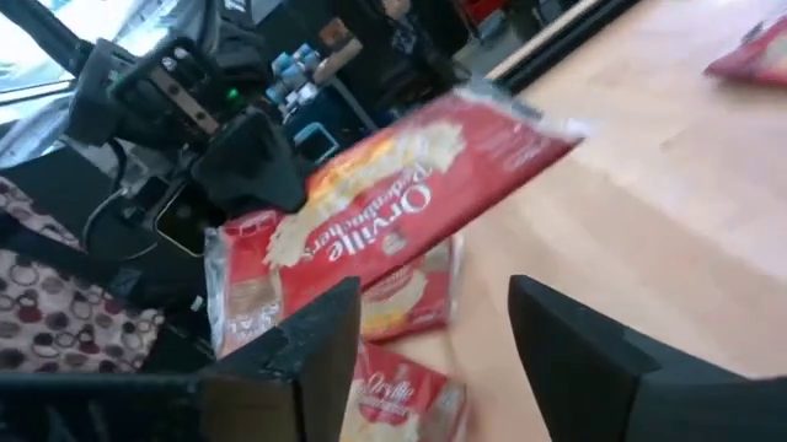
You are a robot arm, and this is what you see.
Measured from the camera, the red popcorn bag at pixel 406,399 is 30cm away.
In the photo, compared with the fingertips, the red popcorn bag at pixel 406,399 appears lower.
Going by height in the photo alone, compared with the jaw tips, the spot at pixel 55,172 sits higher.
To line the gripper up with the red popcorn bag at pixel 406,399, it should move 0cm left and 17cm down.
